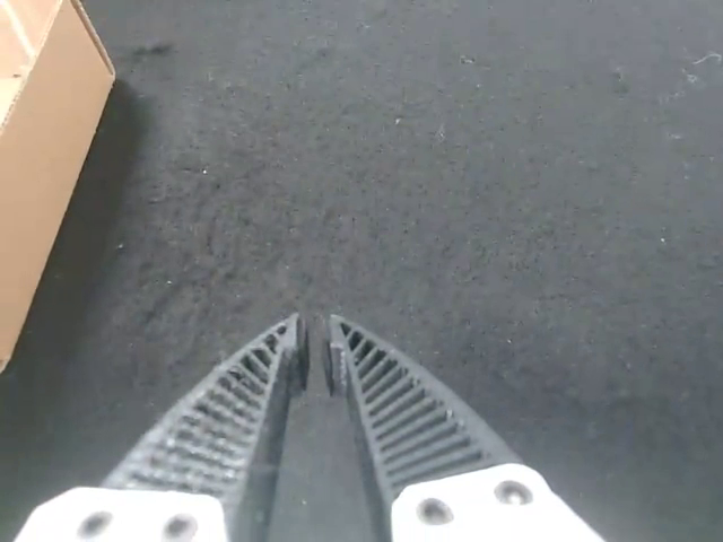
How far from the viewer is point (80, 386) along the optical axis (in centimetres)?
19.2

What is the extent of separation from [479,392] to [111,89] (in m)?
0.226

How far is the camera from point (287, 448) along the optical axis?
180 mm

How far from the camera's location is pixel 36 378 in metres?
0.194

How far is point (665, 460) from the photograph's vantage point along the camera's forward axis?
0.173 m

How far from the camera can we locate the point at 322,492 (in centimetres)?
17.4

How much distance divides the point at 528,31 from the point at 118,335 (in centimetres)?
24.3

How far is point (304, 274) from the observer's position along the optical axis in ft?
0.684

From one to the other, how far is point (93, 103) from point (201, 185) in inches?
2.68

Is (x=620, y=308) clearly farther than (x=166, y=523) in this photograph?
Yes

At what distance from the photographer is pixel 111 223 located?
0.222 meters

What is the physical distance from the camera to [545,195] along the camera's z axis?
0.723ft

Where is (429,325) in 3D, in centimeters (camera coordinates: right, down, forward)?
(2.9, 2.3, 19.7)

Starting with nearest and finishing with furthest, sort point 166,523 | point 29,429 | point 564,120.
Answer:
point 166,523 → point 29,429 → point 564,120

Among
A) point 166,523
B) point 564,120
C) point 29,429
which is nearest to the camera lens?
point 166,523

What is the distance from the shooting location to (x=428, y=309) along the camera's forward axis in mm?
200

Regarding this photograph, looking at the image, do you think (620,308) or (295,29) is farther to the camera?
(295,29)

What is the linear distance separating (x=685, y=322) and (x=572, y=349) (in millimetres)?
45

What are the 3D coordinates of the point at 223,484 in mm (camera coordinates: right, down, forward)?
(-21, 35, 82)

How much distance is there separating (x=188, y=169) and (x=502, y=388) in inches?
6.46

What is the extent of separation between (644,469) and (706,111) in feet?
0.550

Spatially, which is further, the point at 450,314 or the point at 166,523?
the point at 450,314

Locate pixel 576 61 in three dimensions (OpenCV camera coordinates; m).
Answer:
(0.110, -0.101, 0.254)
